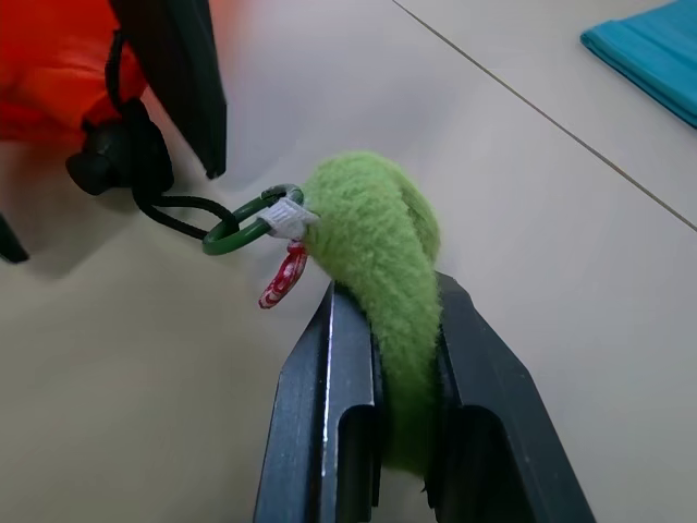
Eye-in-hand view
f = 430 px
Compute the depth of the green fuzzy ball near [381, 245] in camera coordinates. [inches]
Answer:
Approximately 2.8 in.
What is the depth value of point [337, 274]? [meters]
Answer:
Approximately 0.076 m.
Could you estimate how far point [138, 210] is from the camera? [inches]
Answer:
Approximately 5.0 in.
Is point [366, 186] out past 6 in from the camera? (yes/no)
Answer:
No.
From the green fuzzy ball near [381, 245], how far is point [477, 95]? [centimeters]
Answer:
Approximately 15.5 cm.
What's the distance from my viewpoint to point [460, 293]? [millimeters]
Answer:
Approximately 77 mm.
